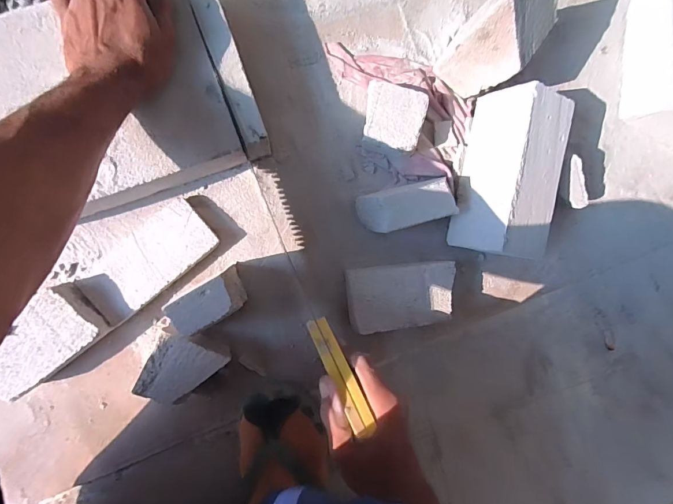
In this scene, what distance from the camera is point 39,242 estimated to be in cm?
25.6

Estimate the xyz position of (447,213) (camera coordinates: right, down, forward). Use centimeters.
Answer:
(12.9, -4.5, 44.0)

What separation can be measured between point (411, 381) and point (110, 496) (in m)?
0.390

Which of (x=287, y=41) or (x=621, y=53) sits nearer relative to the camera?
(x=287, y=41)

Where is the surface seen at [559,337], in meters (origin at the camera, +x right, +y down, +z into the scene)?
(0.323, 0.122, 0.554)

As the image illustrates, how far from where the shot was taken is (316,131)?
485mm

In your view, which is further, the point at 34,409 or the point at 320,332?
the point at 34,409

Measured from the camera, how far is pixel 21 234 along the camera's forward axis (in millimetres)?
241

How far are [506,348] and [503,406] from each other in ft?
0.264

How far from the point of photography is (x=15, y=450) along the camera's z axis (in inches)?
18.04

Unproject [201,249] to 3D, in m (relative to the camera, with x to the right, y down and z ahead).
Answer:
(-0.158, -0.004, 0.453)

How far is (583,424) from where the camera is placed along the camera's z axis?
55.8cm

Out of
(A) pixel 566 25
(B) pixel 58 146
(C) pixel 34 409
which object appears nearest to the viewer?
(B) pixel 58 146

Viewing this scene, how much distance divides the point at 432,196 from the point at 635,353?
41.8 cm

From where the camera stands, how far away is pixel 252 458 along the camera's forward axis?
46.3 cm

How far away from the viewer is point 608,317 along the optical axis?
1.840 ft

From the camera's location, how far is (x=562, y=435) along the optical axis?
1.811 ft

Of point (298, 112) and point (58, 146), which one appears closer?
point (58, 146)

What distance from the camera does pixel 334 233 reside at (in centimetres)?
48.2

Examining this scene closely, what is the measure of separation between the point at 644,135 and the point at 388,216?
421 mm

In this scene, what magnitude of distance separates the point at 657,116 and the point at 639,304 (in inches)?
10.63

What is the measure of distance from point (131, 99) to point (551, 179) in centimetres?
45.2

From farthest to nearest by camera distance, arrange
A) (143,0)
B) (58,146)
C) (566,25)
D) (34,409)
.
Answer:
(566,25)
(34,409)
(143,0)
(58,146)
